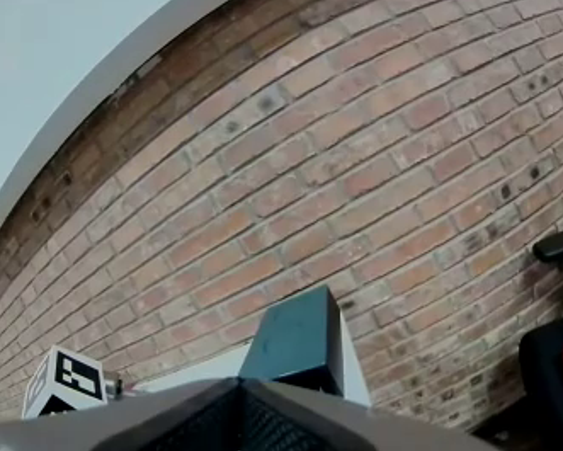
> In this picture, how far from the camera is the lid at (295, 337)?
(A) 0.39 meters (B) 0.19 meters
A
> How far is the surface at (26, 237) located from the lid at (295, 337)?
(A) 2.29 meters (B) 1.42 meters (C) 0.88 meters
C
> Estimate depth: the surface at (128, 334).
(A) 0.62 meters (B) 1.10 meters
A
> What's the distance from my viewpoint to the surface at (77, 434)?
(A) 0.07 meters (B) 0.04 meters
B
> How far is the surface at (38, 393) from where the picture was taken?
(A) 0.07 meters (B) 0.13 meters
B
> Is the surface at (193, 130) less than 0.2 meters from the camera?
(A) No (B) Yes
A
